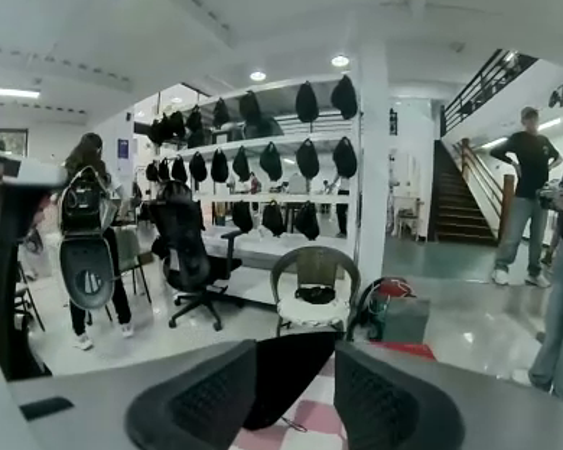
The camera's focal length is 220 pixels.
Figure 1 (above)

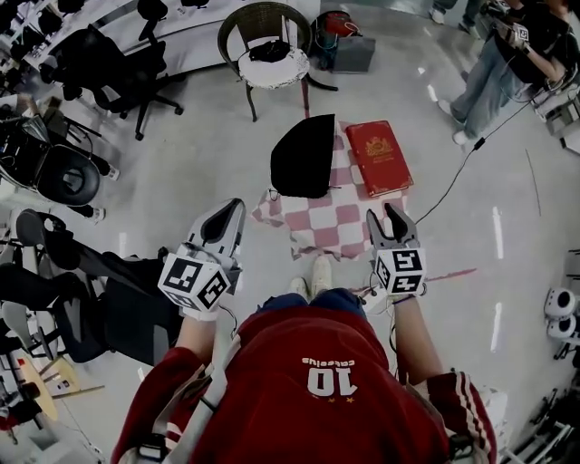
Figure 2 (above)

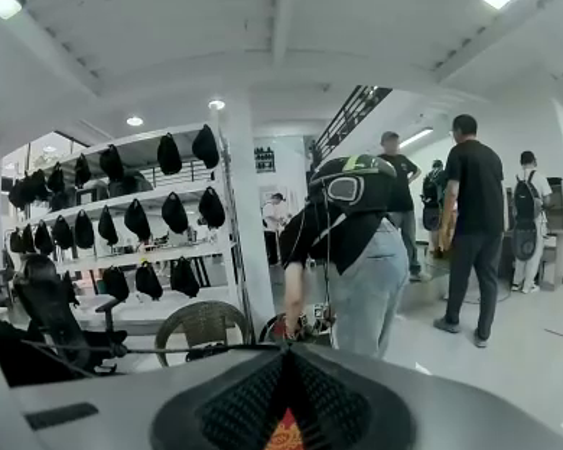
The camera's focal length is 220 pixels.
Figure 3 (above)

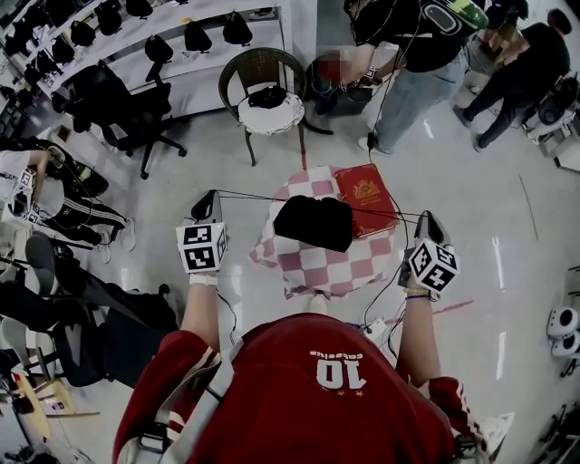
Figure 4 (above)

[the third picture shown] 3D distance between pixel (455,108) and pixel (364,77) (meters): 2.21
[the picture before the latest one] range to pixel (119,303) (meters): 1.30
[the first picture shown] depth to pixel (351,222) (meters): 1.38
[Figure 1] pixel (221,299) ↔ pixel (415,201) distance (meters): 3.45
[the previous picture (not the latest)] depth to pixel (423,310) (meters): 1.94
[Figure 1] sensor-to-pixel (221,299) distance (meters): 2.05
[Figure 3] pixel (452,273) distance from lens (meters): 1.48
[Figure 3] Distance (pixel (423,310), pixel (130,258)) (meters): 2.70
